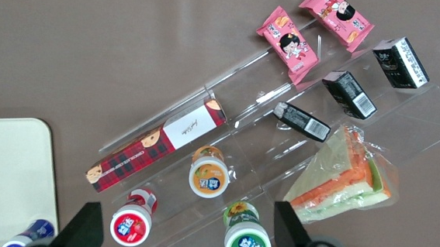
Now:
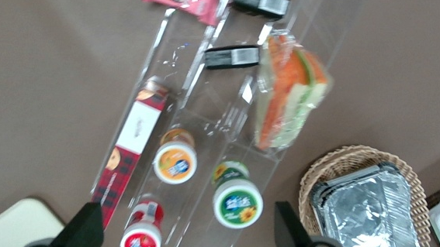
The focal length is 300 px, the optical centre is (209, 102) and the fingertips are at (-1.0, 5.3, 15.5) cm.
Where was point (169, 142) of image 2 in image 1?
[213, 157]
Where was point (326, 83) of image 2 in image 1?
[389, 196]
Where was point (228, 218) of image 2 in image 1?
out of view
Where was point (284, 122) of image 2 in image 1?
[323, 203]
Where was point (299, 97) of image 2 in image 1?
[356, 193]
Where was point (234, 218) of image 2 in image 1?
out of view
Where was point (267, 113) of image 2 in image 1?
[315, 187]
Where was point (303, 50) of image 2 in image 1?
[373, 157]
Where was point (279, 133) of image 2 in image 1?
[310, 208]
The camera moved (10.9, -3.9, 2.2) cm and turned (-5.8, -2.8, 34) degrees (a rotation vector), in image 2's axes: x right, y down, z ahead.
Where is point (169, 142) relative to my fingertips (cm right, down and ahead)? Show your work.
In image 1: (213, 157)
Lens distortion: small
With the camera's turn undone = (213, 157) rotated by (5.8, 2.8, -34) degrees = (248, 112)
Parallax in x = 248 - 169 = 79 px
Pixels from centre = 248 - 209 = 39 px
Depth = (focal length * move right - pixels from centre * move ahead) / parallax = (300 * 10.9 - 39 * 2.2) / 79 = (3270 - 85.8) / 79 = 3184.2 / 79 = 40.3 cm
Right of the camera = (x - centre x) * depth / focal length = (169 - 209) * 40.3 / 300 = -5.4 cm
Down from the camera = (y - centre y) * depth / focal length = (142 - 102) * 40.3 / 300 = 5.4 cm
Offset = (right, down, depth) - fingertips = (-5.4, 5.4, 40.3) - (-1.0, 5.3, 15.5) = (-4.4, 0.1, 24.8) cm
Would the fingertips close on that exact spot? no
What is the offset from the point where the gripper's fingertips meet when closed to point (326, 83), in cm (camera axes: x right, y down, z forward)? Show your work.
In image 1: (389, 196)
Lens distortion: small
With the camera's turn undone = (389, 196) rotated by (5.8, 2.8, -34) degrees = (421, 45)
Parallax in x = 421 - 326 = 95 px
Pixels from centre = 421 - 209 = 212 px
Depth = (focal length * move right - pixels from centre * move ahead) / parallax = (300 * 10.9 - 212 * 2.2) / 95 = (3270 - 466.4) / 95 = 2803.6 / 95 = 29.5 cm
Right of the camera = (x - centre x) * depth / focal length = (326 - 209) * 29.5 / 300 = 11.5 cm
Down from the camera = (y - centre y) * depth / focal length = (83 - 102) * 29.5 / 300 = -1.9 cm
Offset = (right, down, depth) - fingertips = (11.5, -1.9, 29.5) - (-1.0, 5.3, 15.5) = (12.5, -7.2, 14.0) cm
Would the fingertips close on that exact spot? no
